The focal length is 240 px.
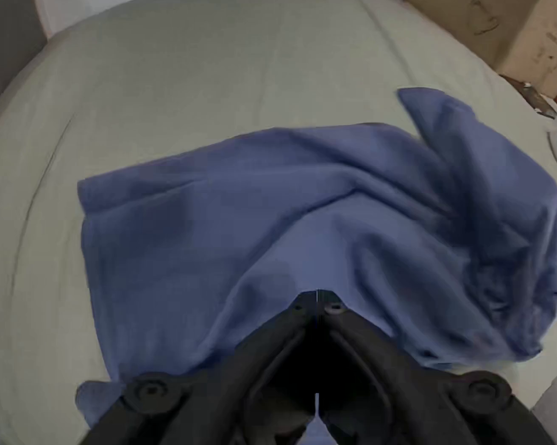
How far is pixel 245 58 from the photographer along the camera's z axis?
274 millimetres

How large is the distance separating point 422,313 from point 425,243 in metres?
0.053

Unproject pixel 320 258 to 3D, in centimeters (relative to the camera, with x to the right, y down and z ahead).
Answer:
(2.8, 2.5, 16.3)

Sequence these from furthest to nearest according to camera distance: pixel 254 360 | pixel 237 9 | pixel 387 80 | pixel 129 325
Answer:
pixel 237 9 > pixel 387 80 > pixel 129 325 > pixel 254 360

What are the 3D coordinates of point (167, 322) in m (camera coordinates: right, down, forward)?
(-0.075, 0.067, 0.145)

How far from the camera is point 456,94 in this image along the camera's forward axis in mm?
274

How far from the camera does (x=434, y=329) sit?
0.134 metres

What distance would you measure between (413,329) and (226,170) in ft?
0.598

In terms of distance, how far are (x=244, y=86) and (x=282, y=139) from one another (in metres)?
0.106

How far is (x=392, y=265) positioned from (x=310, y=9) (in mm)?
548

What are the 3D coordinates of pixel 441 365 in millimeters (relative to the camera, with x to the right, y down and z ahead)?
(107, 105, 124)

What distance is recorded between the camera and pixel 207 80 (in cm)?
25.1

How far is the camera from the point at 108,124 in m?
0.221

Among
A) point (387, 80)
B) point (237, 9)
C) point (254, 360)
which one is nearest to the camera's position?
point (254, 360)

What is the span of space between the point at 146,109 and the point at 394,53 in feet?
1.296

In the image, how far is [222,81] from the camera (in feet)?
0.819

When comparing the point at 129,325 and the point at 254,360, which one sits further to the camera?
the point at 129,325

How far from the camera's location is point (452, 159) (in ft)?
0.596

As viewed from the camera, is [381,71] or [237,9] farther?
[237,9]

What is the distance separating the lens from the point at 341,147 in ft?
0.634

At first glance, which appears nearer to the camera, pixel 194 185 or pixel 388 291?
pixel 388 291

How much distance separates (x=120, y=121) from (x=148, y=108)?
0.118 feet

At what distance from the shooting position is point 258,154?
0.194m
